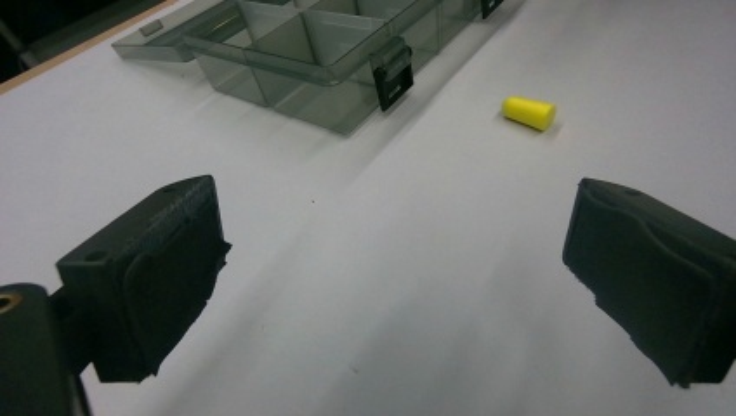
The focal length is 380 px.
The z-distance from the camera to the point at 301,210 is 6.8 inches.
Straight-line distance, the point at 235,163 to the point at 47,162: 5.4 inches.
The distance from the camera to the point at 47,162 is 9.4 inches.
